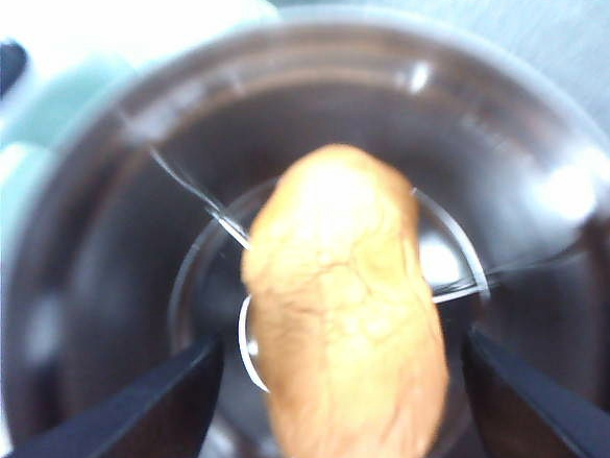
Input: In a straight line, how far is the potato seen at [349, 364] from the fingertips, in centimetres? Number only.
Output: 1.5
